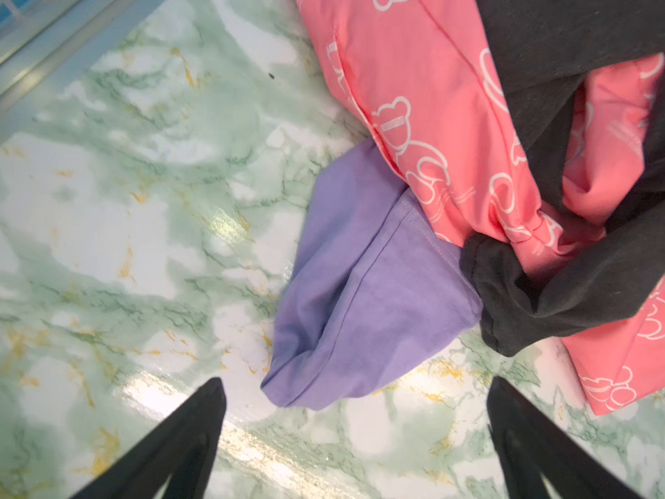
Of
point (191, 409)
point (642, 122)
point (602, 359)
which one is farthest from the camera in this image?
point (602, 359)

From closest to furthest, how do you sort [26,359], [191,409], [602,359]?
[191,409], [26,359], [602,359]

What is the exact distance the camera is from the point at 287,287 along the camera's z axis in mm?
203

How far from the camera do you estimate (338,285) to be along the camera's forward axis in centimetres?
19.6

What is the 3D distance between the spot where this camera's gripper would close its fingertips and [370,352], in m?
0.097

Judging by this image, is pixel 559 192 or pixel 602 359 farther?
pixel 602 359

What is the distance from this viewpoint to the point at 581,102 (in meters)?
0.142

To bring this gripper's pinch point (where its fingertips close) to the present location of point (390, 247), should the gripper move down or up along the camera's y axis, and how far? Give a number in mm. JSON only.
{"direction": "up", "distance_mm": 47}

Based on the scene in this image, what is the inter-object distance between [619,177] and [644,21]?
0.231 feet

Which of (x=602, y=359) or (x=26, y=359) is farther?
(x=602, y=359)

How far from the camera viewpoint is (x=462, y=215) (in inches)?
7.53

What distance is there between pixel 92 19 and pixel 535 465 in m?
0.293

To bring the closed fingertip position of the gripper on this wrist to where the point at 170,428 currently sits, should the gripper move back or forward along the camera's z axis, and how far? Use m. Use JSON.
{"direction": "back", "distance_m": 0.021}

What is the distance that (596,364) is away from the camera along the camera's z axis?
0.722 feet

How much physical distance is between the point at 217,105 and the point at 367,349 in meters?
0.184

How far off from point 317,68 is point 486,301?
0.692 feet

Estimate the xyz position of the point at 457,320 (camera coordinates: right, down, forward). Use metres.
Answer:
(0.098, 0.051, 0.213)

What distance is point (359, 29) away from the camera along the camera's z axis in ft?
0.518

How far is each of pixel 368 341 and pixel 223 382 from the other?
9.8 cm

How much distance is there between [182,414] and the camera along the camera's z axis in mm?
80

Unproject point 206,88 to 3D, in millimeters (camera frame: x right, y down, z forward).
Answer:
(-84, -102, 189)

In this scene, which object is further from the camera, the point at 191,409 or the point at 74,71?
the point at 74,71

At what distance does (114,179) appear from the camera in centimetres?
17.8

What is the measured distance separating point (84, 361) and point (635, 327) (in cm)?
37.3

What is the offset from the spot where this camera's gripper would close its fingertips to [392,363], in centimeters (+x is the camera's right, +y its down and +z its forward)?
(3.7, 2.8, 10.0)

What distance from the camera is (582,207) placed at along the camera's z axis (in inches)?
5.58

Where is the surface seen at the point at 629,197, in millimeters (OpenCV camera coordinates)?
(158, -26, 135)
